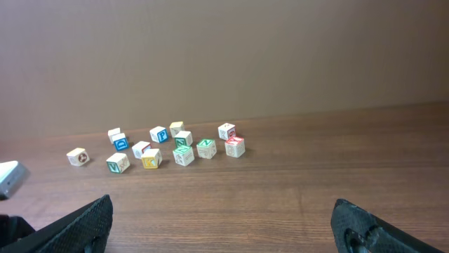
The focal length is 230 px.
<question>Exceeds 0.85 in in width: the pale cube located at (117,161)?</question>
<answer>Yep</answer>
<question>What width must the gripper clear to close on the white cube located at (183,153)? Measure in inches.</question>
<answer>Approx. 1.5 in</answer>
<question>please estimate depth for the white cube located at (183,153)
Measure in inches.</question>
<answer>Approx. 18.0 in</answer>
